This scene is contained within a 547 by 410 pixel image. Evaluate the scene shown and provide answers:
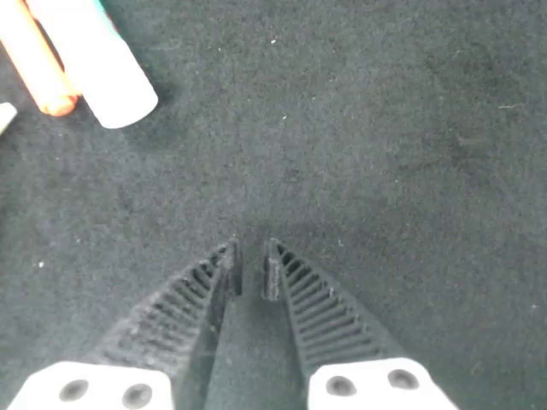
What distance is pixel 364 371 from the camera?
7.8 centimetres

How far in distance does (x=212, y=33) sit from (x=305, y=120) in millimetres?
50

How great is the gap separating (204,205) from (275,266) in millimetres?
45

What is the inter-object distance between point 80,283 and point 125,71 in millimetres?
78

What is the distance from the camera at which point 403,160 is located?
0.505 ft

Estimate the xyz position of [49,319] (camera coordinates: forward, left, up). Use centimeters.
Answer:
(14.1, 7.9, -4.4)

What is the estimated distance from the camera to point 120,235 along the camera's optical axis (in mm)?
145

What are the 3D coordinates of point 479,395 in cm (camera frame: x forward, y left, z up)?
(14.1, -7.7, -7.2)

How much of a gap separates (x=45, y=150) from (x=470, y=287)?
0.551ft

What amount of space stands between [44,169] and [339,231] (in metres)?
0.112

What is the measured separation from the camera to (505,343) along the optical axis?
0.480 ft

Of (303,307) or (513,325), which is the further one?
(513,325)

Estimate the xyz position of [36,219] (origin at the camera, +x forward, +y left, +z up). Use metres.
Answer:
(0.143, 0.085, -0.007)

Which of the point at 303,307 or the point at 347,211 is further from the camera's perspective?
the point at 347,211

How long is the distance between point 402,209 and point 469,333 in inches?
2.04

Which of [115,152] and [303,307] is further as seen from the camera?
[115,152]

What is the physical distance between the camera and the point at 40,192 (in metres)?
0.144

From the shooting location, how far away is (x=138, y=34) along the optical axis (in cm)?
15.1

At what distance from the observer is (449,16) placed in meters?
0.156

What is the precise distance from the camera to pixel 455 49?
0.158 m

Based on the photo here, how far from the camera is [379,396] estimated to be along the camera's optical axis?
0.074 m
